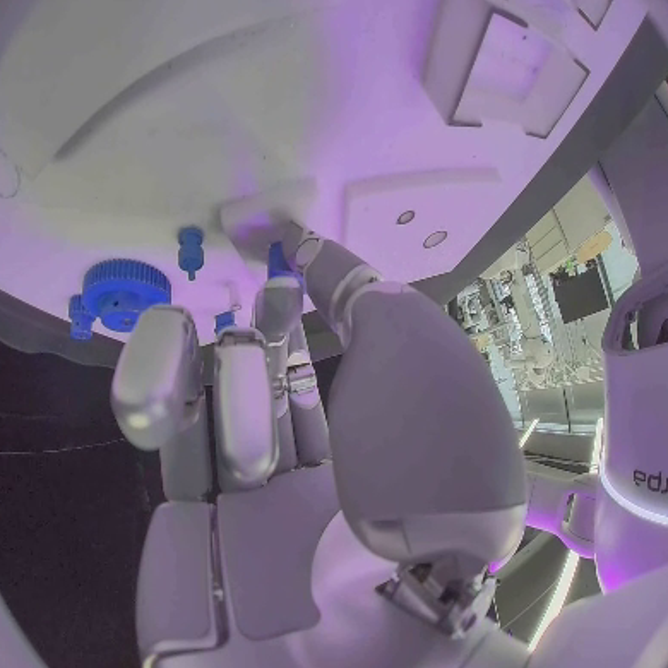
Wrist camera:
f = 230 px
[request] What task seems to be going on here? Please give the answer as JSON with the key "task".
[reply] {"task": "picking up or placing small blue parts on a white work surface with a robotic hand"}
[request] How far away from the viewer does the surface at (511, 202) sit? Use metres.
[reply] 0.160 metres from the camera.
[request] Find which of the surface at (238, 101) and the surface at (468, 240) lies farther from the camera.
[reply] The surface at (468, 240), by depth.
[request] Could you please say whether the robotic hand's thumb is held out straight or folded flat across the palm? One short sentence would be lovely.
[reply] The thumb is held out, reaching toward the work surface.
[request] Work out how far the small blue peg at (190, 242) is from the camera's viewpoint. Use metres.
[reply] The depth is 0.103 metres.
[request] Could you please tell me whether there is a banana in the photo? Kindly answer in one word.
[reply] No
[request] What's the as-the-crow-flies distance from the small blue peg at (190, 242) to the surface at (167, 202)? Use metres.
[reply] My estimate is 0.022 metres.
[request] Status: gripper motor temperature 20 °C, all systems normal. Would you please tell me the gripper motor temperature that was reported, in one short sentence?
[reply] The reported gripper motor temperature is 20 °C.
